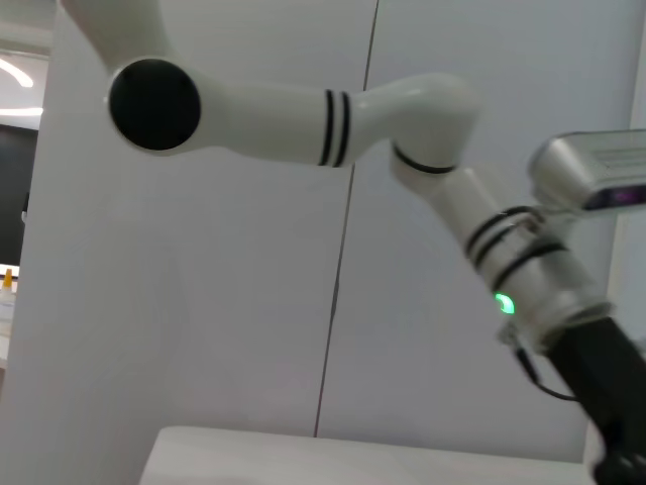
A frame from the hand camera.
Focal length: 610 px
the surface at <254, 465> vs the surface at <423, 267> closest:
surface at <254, 465>
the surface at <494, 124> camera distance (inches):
30.0
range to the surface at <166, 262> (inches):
28.4
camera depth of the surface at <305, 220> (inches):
29.2
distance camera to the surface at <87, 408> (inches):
28.1
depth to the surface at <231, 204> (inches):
28.7
